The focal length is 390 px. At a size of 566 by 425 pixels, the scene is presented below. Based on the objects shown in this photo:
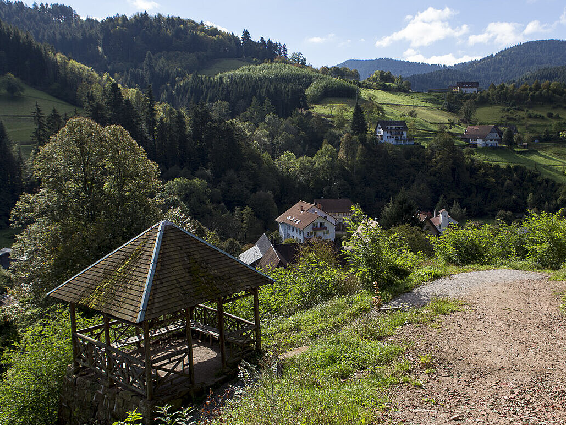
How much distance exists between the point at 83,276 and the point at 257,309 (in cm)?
461

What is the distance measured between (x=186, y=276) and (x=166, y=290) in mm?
656

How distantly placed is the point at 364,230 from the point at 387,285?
7.56 ft

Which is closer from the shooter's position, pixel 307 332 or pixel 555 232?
pixel 307 332

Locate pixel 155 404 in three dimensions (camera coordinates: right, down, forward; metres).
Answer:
(-2.73, 4.19, 8.87)

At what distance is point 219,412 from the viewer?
7.71 meters

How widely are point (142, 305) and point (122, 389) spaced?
2424 millimetres

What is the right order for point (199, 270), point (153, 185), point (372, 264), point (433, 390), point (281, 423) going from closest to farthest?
point (281, 423), point (433, 390), point (199, 270), point (372, 264), point (153, 185)

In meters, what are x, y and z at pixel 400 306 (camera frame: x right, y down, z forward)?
(3.74, 2.97, 12.10)

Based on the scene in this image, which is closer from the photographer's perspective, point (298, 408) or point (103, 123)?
point (298, 408)

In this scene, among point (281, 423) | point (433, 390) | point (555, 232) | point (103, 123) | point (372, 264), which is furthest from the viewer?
point (103, 123)

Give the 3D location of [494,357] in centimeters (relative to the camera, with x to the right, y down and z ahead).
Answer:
(441, 302, 780)

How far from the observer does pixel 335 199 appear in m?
71.6

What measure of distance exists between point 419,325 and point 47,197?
20.7m

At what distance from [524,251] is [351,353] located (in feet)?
60.1

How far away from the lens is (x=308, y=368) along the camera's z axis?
8.50 meters

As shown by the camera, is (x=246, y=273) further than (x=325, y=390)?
Yes

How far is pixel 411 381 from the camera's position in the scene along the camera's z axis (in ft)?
22.9

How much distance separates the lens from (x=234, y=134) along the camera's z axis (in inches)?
2730

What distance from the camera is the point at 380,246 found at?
48.5 feet

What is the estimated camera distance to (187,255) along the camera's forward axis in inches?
402

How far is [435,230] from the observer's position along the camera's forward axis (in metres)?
54.3

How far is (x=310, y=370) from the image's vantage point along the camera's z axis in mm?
8397
